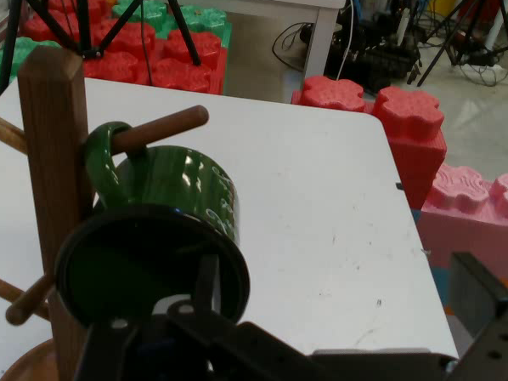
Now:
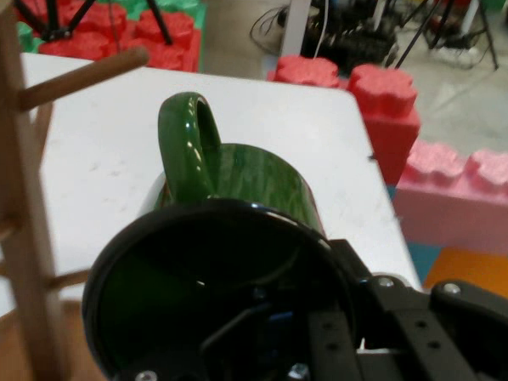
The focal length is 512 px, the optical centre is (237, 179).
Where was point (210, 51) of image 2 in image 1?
[232, 65]
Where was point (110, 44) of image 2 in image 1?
[139, 64]
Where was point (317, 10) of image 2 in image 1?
[340, 26]
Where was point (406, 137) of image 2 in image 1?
[432, 161]
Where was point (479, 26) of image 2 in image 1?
[504, 43]
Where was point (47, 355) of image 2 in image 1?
out of view
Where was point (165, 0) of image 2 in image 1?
[192, 19]
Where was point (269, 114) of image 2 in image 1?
[297, 139]
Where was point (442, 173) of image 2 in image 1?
[467, 197]
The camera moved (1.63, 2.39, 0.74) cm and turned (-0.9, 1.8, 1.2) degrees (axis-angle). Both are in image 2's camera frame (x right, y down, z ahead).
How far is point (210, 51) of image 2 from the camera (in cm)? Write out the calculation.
Match in image 1: (232, 65)
Lens distortion: small
Without the rotation = (232, 65) rotated by (0.9, -1.8, -1.2) degrees = (213, 57)
Parallax in y = 57 - 51 = 6 px, too small to triangulate
Depth ≈ 224.6 cm
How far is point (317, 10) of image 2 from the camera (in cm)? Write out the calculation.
Match in image 1: (340, 26)
Lens distortion: small
Without the rotation = (340, 26) rotated by (0.9, -1.8, -1.2) degrees = (321, 16)
Parallax in y = 16 - 10 = 6 px, too small to triangulate
Depth ≈ 223.5 cm
